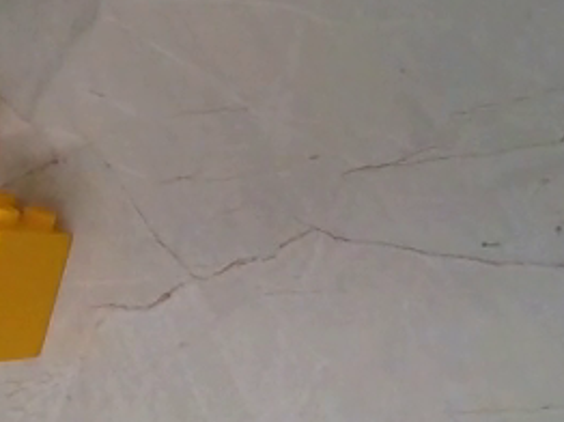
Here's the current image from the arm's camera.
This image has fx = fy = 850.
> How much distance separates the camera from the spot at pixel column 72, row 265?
0.241 m.
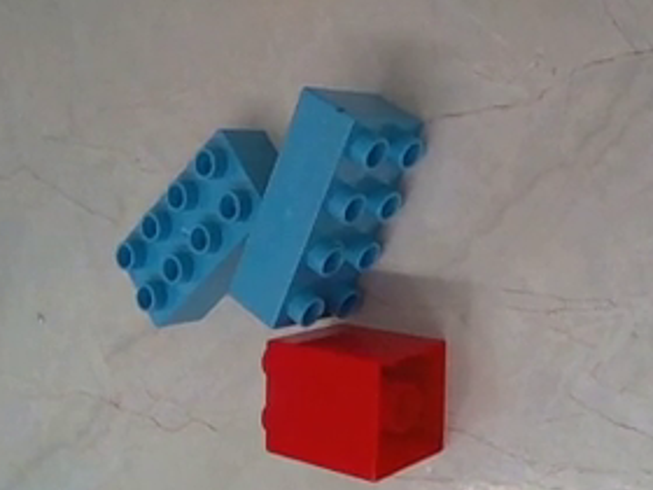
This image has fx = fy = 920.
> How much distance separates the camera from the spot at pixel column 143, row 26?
0.324 m.
